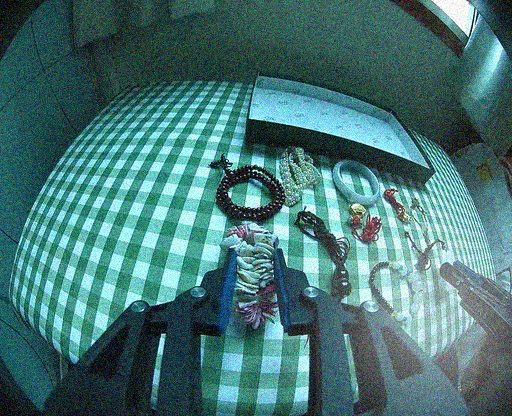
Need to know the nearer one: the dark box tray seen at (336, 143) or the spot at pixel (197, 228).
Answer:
spot at pixel (197, 228)
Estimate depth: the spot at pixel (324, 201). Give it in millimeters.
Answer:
207
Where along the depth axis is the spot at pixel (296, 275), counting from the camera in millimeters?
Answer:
91
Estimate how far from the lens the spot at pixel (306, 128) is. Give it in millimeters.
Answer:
215
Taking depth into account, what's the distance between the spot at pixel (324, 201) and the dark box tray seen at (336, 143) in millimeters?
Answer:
81
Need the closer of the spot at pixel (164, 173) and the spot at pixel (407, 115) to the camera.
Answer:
spot at pixel (164, 173)
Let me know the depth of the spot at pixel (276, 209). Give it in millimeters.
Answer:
186
